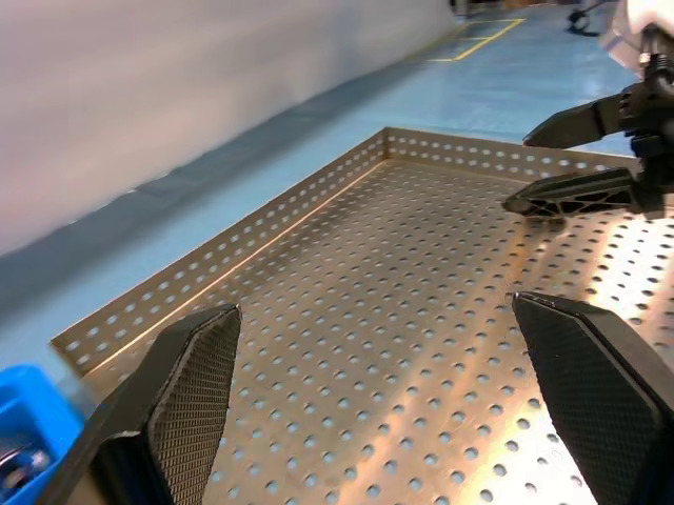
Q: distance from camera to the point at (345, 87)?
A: 0.826 meters
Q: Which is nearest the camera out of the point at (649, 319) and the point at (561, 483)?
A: The point at (561, 483)
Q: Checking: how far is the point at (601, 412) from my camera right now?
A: 0.071 meters
